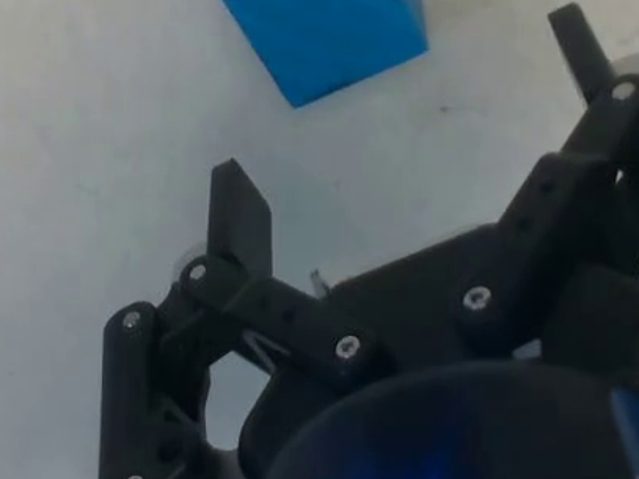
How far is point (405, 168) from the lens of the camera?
39.0cm

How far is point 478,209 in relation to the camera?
0.405 metres

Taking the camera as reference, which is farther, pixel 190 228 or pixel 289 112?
pixel 190 228

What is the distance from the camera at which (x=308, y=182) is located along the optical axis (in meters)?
0.395

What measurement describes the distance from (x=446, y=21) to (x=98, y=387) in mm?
262

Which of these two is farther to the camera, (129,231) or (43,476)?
(43,476)

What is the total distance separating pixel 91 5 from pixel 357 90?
0.336 feet

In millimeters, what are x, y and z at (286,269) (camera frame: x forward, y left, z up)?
(427, 15, -13)

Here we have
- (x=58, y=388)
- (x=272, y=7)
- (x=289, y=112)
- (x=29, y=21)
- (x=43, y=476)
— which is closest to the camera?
(x=272, y=7)

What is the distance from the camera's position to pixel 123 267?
42.8cm

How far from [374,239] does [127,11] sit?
14.4 centimetres

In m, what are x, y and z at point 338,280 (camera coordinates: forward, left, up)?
(0.431, -0.009, -0.018)

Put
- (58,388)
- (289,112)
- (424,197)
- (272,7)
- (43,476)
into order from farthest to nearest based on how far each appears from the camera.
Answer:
(43,476) → (58,388) → (424,197) → (289,112) → (272,7)

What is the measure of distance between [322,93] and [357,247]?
0.409 ft

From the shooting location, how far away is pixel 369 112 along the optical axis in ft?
1.219

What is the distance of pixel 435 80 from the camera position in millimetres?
362

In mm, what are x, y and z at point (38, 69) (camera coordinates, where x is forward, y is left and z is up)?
(359, 106, 64)

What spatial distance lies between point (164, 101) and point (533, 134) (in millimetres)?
145

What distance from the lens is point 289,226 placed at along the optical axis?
0.411 metres

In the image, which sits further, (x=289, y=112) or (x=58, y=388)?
(x=58, y=388)

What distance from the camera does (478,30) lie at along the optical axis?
348 millimetres

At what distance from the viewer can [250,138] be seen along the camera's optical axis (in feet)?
1.246

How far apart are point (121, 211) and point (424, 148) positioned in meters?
0.131
